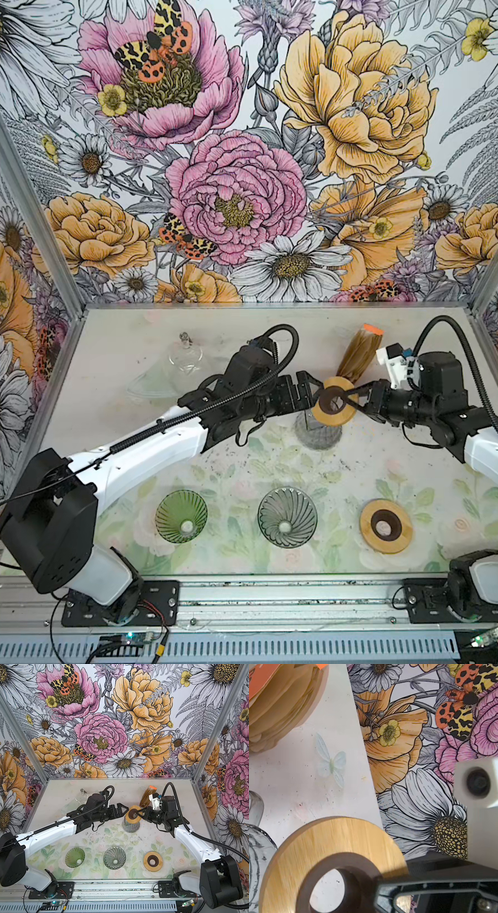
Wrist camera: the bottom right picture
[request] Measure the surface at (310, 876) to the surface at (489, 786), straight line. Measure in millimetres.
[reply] Around 136mm, point to point.
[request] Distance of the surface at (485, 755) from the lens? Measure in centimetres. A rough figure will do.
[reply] I'd estimate 62cm.
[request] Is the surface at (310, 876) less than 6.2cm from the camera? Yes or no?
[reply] no
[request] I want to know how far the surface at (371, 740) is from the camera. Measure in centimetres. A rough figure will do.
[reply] 72cm or so.
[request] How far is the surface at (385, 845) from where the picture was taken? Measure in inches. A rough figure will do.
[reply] 6in.
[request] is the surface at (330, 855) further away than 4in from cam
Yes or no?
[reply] yes
